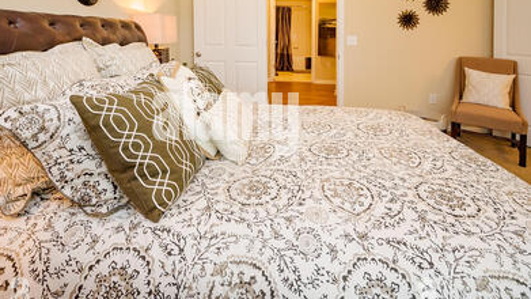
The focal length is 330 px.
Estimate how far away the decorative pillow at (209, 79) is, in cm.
192.6
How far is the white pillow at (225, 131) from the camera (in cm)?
139.6
